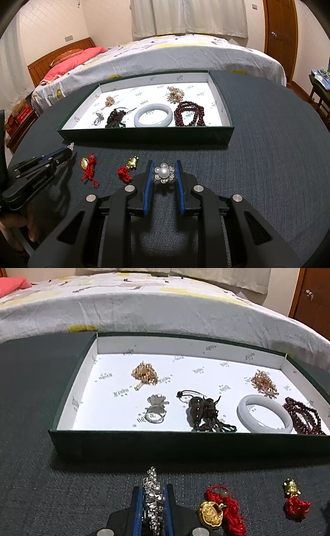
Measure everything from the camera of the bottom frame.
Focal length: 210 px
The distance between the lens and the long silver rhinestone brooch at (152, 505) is 11.2 cm.
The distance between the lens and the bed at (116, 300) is 47.8 cm.
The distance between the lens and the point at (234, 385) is 27.4 cm.
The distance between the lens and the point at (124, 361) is 29.1 cm.
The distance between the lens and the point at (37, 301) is 46.4 cm.
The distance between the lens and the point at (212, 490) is 14.4 cm.
